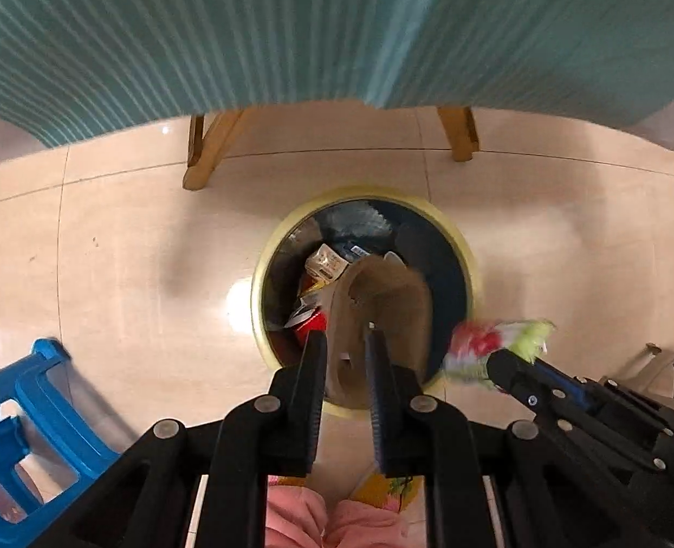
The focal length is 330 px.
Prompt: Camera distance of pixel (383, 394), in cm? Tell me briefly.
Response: In camera coordinates, pixel (383, 394) has a depth of 8.7 centimetres.

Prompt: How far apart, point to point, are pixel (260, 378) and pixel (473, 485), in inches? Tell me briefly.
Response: Taking depth into account, pixel (260, 378) and pixel (473, 485) are 22.4 inches apart.

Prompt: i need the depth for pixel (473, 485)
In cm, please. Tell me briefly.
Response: Pixel (473, 485) has a depth from the camera of 5.3 centimetres.

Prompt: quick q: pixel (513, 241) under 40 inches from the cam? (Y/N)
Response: Y.

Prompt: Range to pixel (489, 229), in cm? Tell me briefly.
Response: Relative to the camera, pixel (489, 229) sits at a depth of 61.9 centimetres.

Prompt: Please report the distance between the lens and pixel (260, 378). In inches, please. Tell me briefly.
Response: The camera sees pixel (260, 378) at a depth of 22.7 inches.

